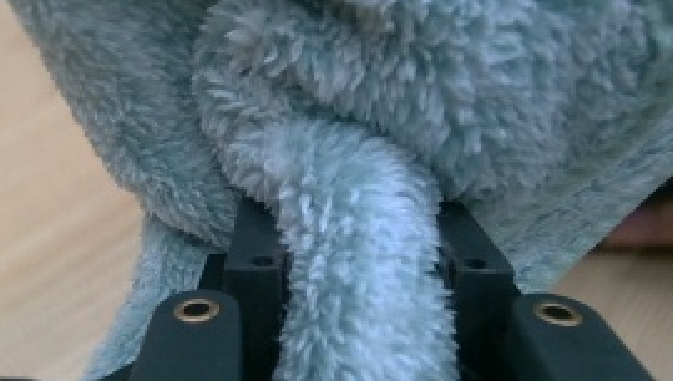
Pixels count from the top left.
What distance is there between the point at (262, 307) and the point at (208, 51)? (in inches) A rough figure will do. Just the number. 2
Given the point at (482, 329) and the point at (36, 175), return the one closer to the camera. point at (482, 329)
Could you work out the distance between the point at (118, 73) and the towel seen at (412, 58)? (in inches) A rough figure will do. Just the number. 2
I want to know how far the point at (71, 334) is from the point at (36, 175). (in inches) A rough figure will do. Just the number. 4
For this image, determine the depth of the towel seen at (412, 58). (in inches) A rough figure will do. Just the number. 4
